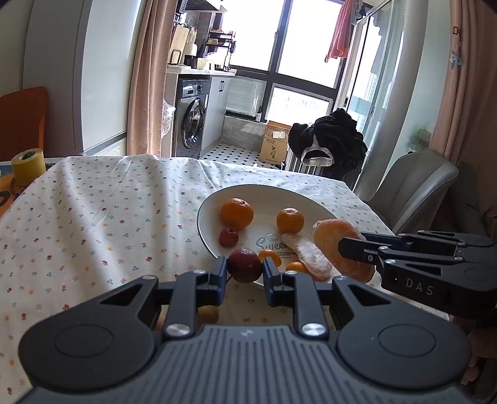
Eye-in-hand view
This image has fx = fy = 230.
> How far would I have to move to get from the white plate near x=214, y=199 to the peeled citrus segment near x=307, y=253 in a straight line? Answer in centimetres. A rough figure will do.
14 cm
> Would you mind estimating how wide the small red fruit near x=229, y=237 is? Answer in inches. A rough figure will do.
1 in
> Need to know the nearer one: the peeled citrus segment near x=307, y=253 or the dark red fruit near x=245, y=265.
the dark red fruit
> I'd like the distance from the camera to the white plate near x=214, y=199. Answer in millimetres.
319 mm
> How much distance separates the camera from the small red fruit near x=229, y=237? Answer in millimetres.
281 mm
